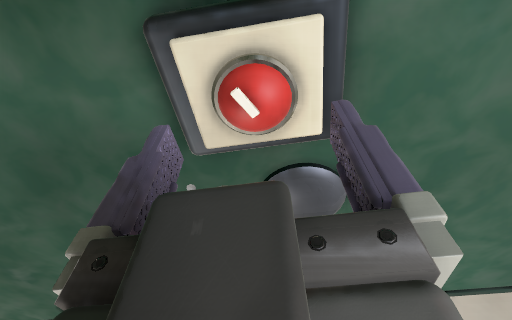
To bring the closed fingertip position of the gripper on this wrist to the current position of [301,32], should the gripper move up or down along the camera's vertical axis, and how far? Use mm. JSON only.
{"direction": "up", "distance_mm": 60}

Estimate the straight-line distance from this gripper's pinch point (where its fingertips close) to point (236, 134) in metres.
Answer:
0.044

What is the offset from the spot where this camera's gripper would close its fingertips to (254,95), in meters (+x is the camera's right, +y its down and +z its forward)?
(0.002, -0.022, -0.003)

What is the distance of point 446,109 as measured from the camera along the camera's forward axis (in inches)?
8.59

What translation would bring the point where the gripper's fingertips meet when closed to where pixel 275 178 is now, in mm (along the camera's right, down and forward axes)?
(22, 35, 100)

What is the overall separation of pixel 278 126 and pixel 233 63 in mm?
53

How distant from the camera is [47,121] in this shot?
22.3 centimetres

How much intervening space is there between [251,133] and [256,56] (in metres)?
0.054

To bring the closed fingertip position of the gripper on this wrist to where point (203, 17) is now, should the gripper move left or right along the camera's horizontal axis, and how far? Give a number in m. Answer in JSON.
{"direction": "left", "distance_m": 0.029}

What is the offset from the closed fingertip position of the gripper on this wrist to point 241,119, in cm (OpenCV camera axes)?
(-0.7, -0.9, 0.7)

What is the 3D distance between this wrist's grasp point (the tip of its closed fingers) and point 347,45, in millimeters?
99

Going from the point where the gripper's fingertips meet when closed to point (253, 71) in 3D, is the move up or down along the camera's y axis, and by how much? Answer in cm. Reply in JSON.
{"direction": "up", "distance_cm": 3.6}

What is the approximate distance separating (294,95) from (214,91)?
52 millimetres

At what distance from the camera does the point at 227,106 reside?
16.3 centimetres

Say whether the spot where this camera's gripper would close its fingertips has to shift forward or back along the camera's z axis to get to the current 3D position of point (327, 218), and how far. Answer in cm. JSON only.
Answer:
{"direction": "back", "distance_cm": 8.5}

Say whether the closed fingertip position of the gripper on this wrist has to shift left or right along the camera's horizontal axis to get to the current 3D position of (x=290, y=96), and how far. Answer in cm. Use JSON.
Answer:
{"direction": "right", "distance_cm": 2.5}

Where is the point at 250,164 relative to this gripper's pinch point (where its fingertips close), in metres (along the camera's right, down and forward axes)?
(-0.003, 0.021, 0.098)

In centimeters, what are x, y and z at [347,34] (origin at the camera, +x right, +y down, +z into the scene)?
(6.4, -8.8, 18.0)

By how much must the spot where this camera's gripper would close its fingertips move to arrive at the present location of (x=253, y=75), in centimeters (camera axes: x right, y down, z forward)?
(0.1, -3.4, -0.4)

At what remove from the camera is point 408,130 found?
0.231 meters
